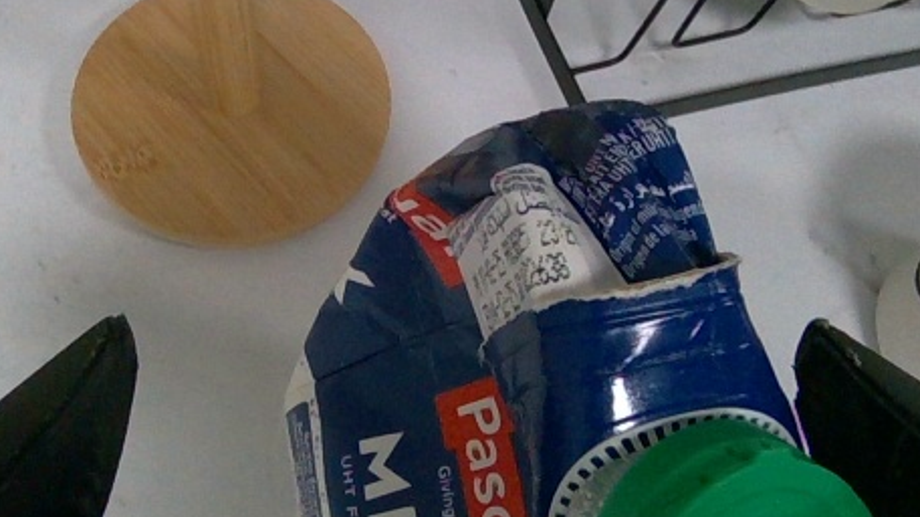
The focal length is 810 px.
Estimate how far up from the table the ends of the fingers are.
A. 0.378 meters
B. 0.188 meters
B. 0.188 meters

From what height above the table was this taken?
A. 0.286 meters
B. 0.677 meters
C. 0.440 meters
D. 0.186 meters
A. 0.286 meters

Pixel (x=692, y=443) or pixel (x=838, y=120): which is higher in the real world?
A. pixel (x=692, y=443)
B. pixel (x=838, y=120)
A. pixel (x=692, y=443)

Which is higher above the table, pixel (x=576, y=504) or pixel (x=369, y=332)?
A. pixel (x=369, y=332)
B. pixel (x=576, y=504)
B. pixel (x=576, y=504)

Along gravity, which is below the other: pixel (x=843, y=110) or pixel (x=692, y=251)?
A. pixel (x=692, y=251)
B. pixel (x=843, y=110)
B. pixel (x=843, y=110)

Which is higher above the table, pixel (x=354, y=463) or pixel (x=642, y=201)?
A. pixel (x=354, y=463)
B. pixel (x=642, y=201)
B. pixel (x=642, y=201)

